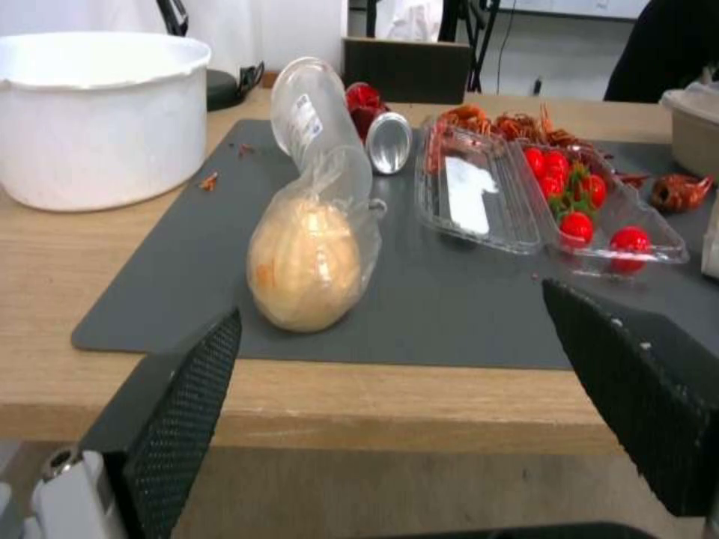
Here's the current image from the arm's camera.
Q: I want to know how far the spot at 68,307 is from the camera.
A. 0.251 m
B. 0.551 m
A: A
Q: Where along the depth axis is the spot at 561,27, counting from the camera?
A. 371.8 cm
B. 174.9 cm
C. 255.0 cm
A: C
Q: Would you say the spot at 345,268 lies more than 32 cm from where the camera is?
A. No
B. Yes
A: A
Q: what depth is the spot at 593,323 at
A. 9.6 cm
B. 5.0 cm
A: A
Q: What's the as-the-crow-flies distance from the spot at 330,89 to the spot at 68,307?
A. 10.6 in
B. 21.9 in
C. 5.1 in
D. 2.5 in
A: A
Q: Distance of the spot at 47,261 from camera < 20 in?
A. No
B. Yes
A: B
